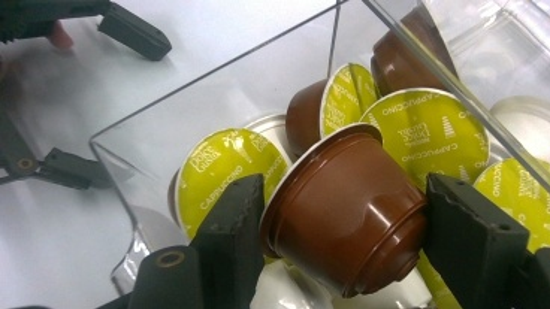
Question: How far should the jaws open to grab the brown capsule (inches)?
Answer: 1.6

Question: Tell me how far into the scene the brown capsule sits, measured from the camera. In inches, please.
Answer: 3.2

